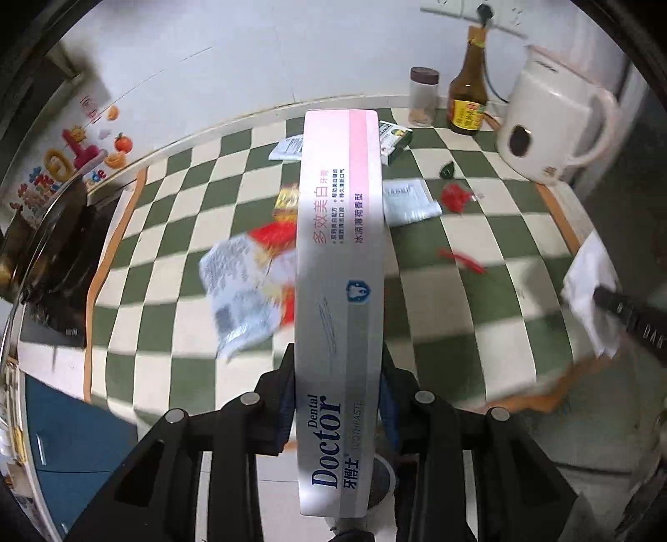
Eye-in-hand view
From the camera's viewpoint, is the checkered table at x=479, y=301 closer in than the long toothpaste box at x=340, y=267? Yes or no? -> No
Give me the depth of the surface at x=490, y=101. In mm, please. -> Approximately 388mm.
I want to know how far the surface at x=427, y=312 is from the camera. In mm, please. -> 272mm from the camera.
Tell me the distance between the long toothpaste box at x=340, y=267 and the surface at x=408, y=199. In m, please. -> About 0.288m, straight-line.
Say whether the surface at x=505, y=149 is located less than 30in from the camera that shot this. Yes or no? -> Yes
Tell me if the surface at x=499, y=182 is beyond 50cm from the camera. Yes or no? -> No
